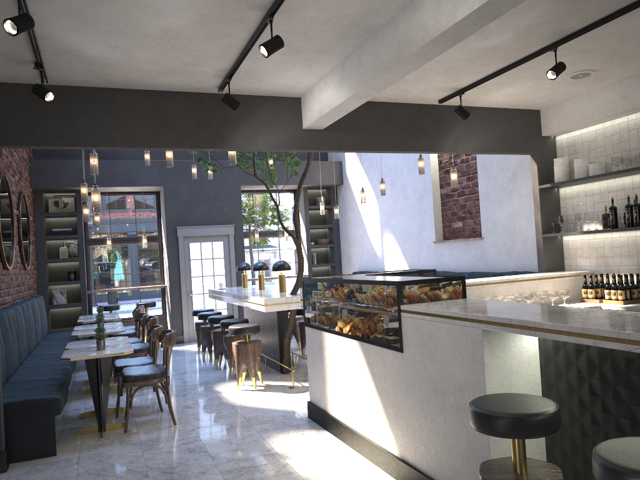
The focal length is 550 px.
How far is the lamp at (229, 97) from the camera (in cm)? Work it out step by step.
Endpoints: (227, 82), (239, 105)
Real size ≈ 21.2 cm
Size in the image = √((239 − 227)² + (105 − 82)²) = 26 px
Distance = focal length × real size / size in the image = 550 × 21.2 / 26 = 448.5 cm
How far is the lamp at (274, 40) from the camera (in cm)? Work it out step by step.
Endpoints: (269, 19), (282, 47)
Real size ≈ 19.0 cm
Size in the image = √((282 − 269)² + (47 − 19)²) = 31 px
Distance = focal length × real size / size in the image = 550 × 19.0 / 31 = 337.1 cm
